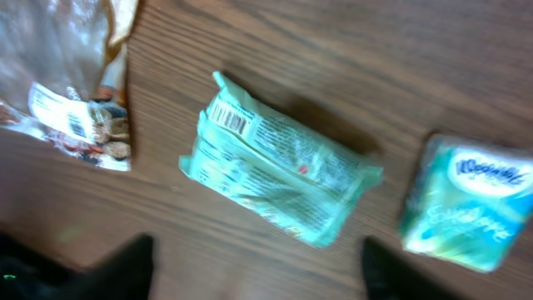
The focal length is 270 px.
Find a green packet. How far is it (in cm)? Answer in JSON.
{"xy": [275, 166], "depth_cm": 17.9}
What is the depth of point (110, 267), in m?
0.07
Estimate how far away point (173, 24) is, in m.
0.19
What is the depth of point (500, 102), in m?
0.15
